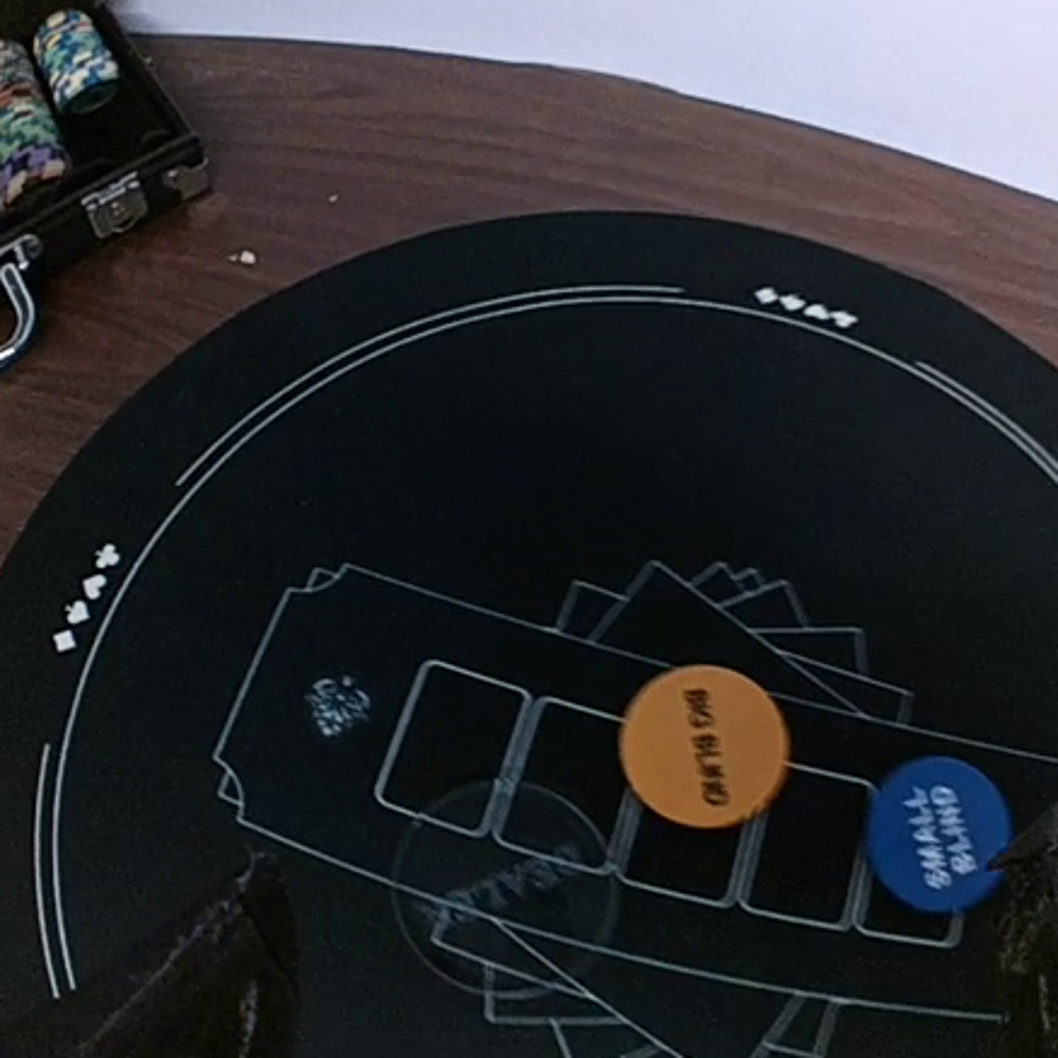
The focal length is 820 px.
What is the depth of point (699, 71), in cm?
39.5
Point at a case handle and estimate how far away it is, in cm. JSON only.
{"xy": [6, 266], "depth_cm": 26.4}
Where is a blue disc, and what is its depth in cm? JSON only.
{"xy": [940, 824], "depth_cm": 22.1}
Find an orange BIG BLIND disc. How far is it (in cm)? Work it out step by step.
Pixel: (704, 737)
Endpoints: (621, 746), (788, 746)
Span in pixels = 788 - 621 = 167 px
Physical span ≈ 4.9 cm
Depth = focal length × physical span / span in pixels = 820 × 4.9 / 167 = 24.1 cm
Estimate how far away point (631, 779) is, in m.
0.220
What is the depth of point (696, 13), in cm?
36.7
